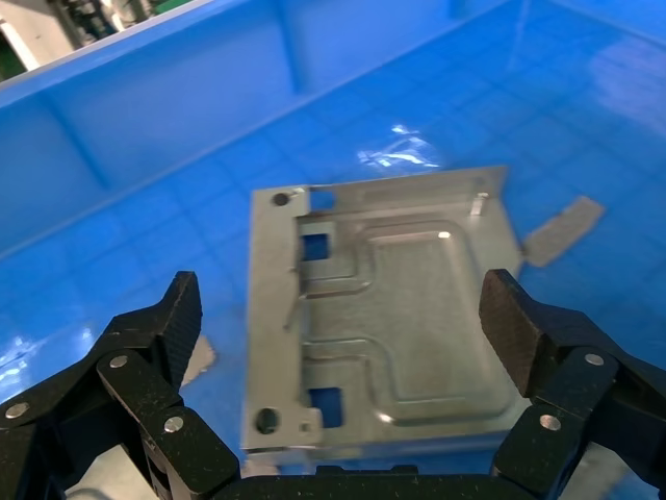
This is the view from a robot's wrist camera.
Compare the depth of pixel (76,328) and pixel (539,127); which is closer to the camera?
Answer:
Pixel (76,328).
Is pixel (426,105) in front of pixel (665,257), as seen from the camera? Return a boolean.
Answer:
False
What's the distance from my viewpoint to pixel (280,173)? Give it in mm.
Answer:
363 mm.
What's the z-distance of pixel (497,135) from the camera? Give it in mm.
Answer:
365 mm.
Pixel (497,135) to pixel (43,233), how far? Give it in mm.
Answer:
367 mm.
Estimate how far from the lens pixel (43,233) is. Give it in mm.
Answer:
342 mm.
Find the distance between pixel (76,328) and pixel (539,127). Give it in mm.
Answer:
372 mm.
